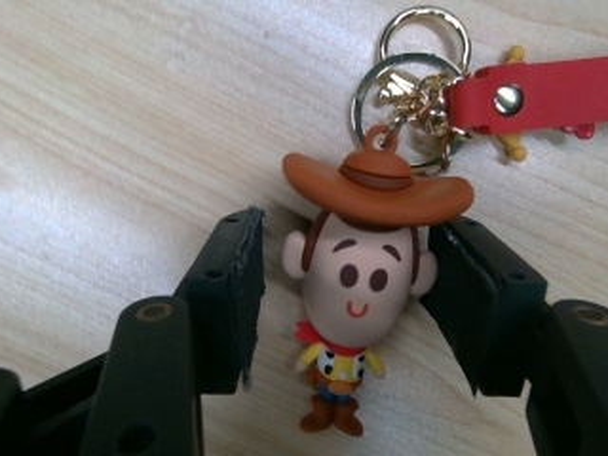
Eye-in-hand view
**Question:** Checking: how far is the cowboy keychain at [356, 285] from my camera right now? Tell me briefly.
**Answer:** Its depth is about 0.08 meters.

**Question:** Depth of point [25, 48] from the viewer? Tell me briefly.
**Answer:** Close to 0.10 meters.

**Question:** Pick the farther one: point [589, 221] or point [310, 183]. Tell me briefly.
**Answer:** I'd go with point [589, 221].

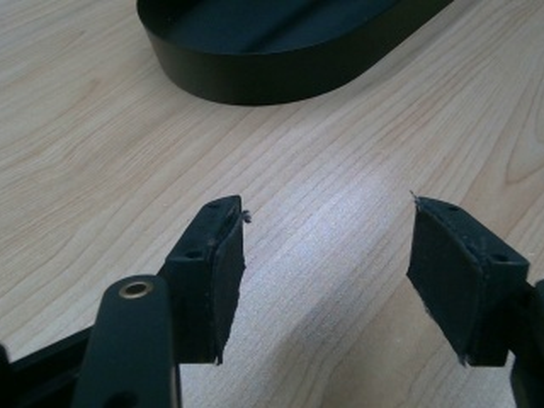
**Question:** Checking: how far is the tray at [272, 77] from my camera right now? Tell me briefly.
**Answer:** Its depth is about 0.19 meters.

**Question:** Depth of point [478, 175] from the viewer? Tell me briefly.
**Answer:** Close to 0.16 meters.

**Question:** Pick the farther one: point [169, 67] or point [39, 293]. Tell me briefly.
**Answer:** I'd go with point [169, 67].

